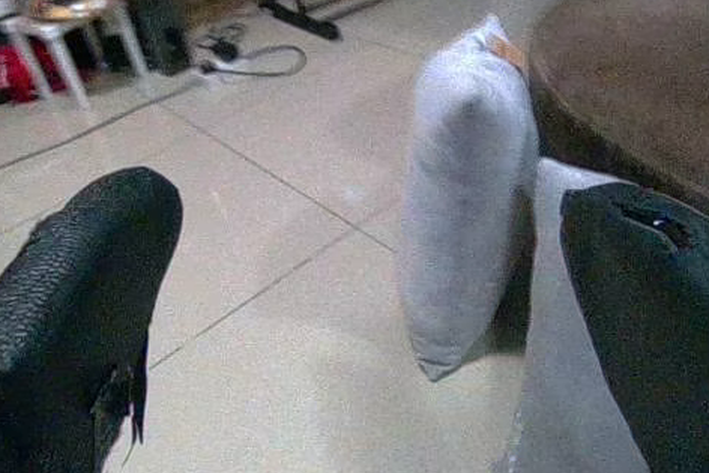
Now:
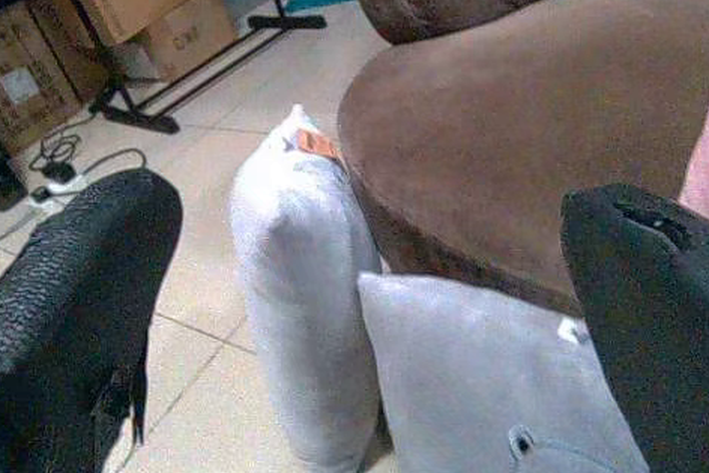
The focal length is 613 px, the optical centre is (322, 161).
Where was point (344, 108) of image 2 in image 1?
[542, 23]
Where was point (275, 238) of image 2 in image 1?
[464, 114]
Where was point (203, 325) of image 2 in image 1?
[337, 208]
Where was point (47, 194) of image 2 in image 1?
[211, 68]
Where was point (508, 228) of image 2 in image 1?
[704, 147]
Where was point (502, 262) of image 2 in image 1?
[688, 177]
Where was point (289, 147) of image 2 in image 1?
[482, 49]
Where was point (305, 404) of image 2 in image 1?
[436, 283]
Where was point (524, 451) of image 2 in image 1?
hidden
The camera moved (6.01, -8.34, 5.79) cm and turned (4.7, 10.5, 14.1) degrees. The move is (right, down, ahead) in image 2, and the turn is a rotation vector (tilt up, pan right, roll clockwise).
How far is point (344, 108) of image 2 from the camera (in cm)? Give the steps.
Same point in image 1: (542, 23)
Lens distortion: small
With the camera's turn undone = (542, 23) rotated by (-4.7, -10.5, -14.1) degrees = (389, 46)
Disparity in y = 46 - 108 = -62 px
Pixels from centre = 46 - 161 = -115 px
Depth = (focal length · move down - pixels from centre · move ahead) / disparity = (613 · (-8.34) - (-115) · 5.79) / (-62) = (-5112.42 - (-665.85)) / (-62) = -4446.57 / (-62) = 71.7 cm
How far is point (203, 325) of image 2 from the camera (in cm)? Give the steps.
Same point in image 1: (337, 208)
Lens distortion: small
With the camera's turn undone = (337, 208) rotated by (-4.7, -10.5, -14.1) degrees = (242, 268)
Disparity in y = 268 - 325 = -57 px
Pixels from centre = 268 - 161 = 107 px
Depth = (focal length · move down - pixels from centre · move ahead) / disparity = (613 · (-8.34) - 107 · 5.79) / (-57) = (-5112.42 - 619.53) / (-57) = -5731.95 / (-57) = 100.6 cm
